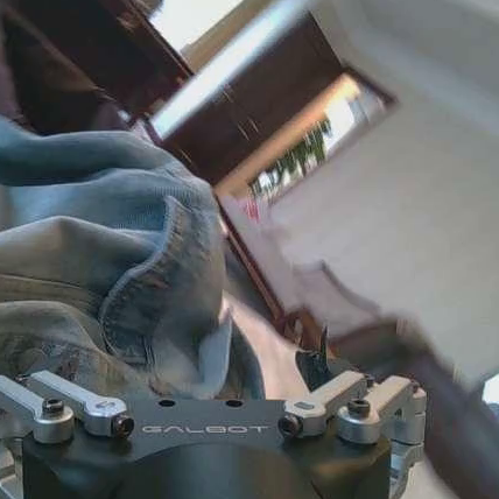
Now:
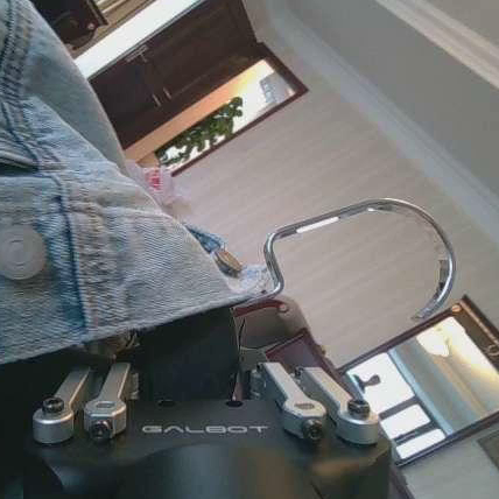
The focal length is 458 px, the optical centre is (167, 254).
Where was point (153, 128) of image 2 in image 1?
[243, 160]
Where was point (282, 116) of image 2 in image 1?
[374, 128]
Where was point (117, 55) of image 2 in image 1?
[202, 99]
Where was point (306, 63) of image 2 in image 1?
[392, 72]
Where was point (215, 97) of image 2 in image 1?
[302, 120]
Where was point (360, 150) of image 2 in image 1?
[465, 151]
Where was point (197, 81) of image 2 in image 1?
[281, 108]
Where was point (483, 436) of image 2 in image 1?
out of view
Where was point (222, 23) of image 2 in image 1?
[299, 50]
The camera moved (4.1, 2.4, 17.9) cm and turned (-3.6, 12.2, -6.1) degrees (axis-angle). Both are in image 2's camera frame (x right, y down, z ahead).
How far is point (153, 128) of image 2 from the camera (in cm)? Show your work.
In image 1: (243, 160)
Lens distortion: small
Corrected for the turn = (243, 160) rotated by (3.6, -12.2, 6.1) degrees = (156, 135)
Shift in y = 135 - 128 = 7 px, too small to triangulate
Depth ≈ 478.1 cm
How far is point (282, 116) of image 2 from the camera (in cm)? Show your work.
In image 1: (374, 128)
Lens distortion: small
Corrected for the turn = (374, 128) rotated by (3.6, -12.2, 6.1) degrees = (281, 123)
Shift in y = 123 - 116 = 7 px, too small to triangulate
Depth ≈ 420.3 cm
